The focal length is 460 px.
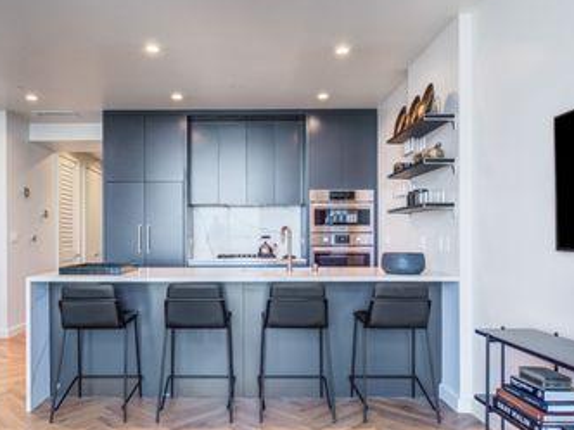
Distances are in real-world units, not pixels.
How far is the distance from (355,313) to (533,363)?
107 cm

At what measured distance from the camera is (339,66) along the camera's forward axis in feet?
14.0

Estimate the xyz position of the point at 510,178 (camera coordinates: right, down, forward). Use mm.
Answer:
(1273, -200, 2804)

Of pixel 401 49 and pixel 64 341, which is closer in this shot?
pixel 64 341

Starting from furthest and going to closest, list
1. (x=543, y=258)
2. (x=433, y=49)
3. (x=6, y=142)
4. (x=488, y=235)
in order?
(x=6, y=142), (x=433, y=49), (x=488, y=235), (x=543, y=258)

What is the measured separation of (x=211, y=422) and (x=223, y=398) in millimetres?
404

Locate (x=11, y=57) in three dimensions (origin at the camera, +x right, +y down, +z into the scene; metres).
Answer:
(-2.34, -1.32, 3.76)

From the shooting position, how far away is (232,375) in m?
3.04

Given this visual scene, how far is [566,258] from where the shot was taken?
2.31 meters

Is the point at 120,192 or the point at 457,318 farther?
the point at 120,192

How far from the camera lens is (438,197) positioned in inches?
147

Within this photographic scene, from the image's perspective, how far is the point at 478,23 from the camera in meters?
3.26

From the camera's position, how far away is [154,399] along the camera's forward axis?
10.6ft

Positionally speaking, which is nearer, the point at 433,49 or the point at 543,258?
the point at 543,258

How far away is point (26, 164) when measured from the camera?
5833 millimetres

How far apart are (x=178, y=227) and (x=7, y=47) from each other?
2616mm

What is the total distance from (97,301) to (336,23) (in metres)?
2.54

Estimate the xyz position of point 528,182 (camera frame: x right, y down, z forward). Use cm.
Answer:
(129, -17, 265)

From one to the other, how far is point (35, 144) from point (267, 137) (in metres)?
3.19

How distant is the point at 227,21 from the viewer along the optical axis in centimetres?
329

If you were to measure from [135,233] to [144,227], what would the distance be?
13cm

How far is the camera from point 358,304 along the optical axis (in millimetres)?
3408

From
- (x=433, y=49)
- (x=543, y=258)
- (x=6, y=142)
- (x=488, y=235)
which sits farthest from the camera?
(x=6, y=142)
